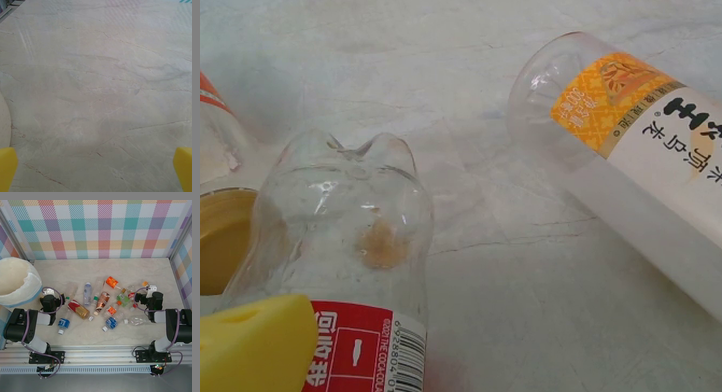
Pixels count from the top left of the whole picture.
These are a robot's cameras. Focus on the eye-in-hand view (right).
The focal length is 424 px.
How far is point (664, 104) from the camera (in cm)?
13.7
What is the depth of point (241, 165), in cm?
21.4
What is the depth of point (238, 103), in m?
0.262
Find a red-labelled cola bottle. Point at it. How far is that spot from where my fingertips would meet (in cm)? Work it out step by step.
Where the fingertips would meet: pixel (524, 313), depth ≈ 9.3 cm
Red-labelled cola bottle: pixel (340, 228), depth ≈ 12.6 cm
Ahead = object depth - fingertip depth = 12.6 - 9.3 = 3.3 cm
Right of the fingertips ≈ -5.5 cm
Down from the fingertips ≈ -1.3 cm
Distance = √(ahead² + right² + down²) = √(3.3² + (-5.5)² + (-1.3)²) = 6.5 cm
